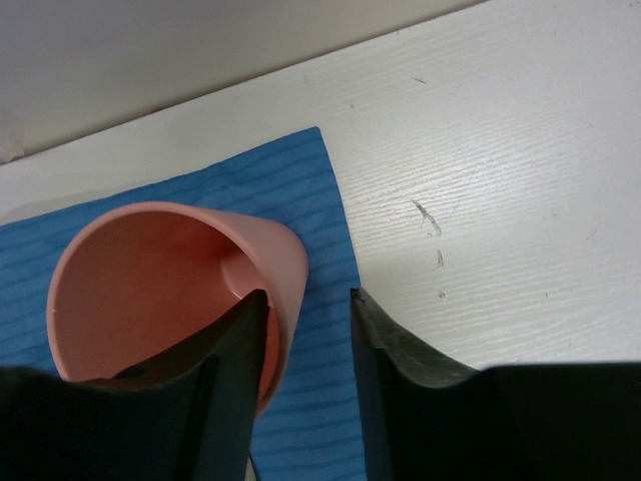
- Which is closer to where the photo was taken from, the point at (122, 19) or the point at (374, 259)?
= point at (122, 19)
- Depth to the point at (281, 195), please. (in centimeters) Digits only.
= 24.7
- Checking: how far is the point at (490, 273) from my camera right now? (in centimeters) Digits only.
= 24.4
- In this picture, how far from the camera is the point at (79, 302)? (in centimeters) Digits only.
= 14.0
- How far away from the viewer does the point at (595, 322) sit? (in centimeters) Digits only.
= 23.6
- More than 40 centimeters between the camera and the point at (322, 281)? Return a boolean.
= false
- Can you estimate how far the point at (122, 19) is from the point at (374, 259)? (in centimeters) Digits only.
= 18.6
